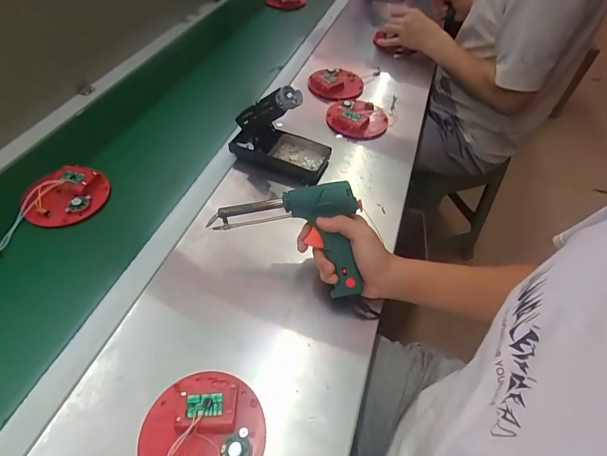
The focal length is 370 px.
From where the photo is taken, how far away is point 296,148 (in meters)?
0.66

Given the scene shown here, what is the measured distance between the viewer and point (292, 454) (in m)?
0.38

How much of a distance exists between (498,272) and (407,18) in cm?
67.6

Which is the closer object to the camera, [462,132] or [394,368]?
[394,368]

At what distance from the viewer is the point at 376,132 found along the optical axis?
2.347 ft

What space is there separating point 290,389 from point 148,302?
0.20m

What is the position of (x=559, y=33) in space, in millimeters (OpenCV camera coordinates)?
(465, -353, 674)

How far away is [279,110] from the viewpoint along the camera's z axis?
1.865 ft

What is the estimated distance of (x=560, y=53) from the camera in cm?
70.2

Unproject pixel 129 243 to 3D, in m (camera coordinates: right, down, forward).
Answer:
(-0.560, 0.049, 1.196)

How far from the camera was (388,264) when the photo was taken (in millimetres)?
457

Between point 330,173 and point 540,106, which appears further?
point 540,106

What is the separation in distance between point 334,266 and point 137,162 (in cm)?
87.1

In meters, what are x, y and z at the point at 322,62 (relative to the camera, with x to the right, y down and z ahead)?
(0.083, -0.722, 1.621)

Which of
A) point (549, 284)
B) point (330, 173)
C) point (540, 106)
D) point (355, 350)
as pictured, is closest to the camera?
point (549, 284)

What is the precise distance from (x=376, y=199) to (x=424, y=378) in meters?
0.28

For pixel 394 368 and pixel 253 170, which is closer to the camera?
pixel 394 368

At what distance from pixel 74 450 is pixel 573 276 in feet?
1.54

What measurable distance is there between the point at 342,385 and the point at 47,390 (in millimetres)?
318

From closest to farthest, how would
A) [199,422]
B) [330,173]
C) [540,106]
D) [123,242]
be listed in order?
[199,422], [330,173], [540,106], [123,242]

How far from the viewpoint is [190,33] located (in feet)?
3.03

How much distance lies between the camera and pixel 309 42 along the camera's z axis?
934 mm

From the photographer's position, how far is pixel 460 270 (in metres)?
0.48
